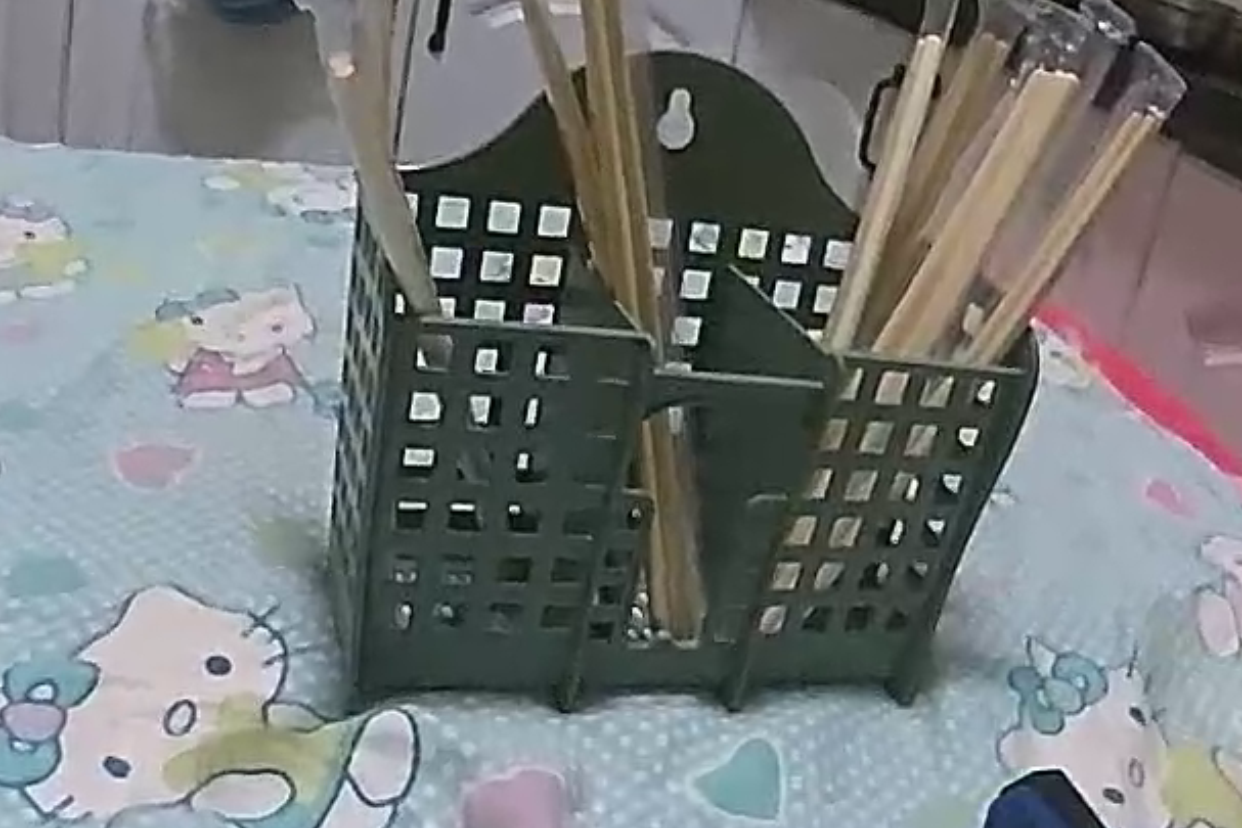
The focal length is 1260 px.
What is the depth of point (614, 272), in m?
0.31
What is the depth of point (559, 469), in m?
0.30
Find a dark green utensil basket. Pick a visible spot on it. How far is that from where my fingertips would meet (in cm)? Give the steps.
Where the fingertips would meet: pixel (447, 792), depth ≈ 13.1 cm
Dark green utensil basket: pixel (490, 503), depth ≈ 30.1 cm
Forward = object depth − fingertip depth = 30.1 − 13.1 = 17.0 cm
Right of the fingertips ≈ 1.0 cm
Down from the fingertips ≈ -2.5 cm
Straight-line distance = √(forward² + right² + down²) = √(17.0² + 1.0² + (-2.5)²) = 17.2 cm
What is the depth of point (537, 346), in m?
0.28
